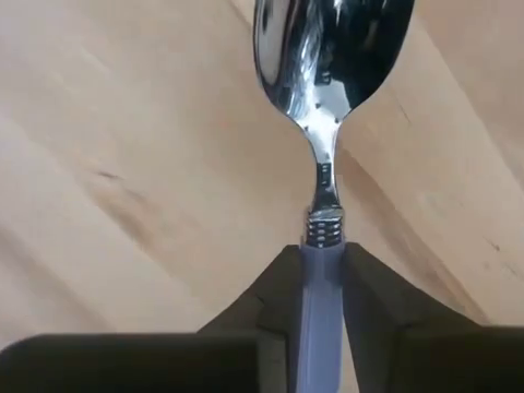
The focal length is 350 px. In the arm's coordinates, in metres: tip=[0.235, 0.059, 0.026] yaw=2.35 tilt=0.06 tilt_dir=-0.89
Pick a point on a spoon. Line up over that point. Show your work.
Spoon: at (325, 66)
Spot straight below the gripper: (322, 258)
Error right in the image ≈ -0.001 m
Error up in the image ≈ 0.056 m
Image right, in the arm's axes = (cos(yaw), sin(yaw)) = (cos(2.35), sin(2.35)) = (-0.703, 0.711)
Image up, in the arm's axes = (-sin(yaw), cos(yaw)) = (-0.711, -0.703)
Move = error right × image right + error up × image up = -0.001 × (-0.703, 0.711) + 0.056 × (-0.711, -0.703) = (-0.039, -0.040) m
New position = tip + move = (0.235, 0.059) + (-0.039, -0.040) = (0.196, 0.019) m
Length of the move = √((-0.039)² + (-0.040)²) = 0.056 m
Lined up before the move (within 0.02 m)? 0.056 ≥ 0.02, so no
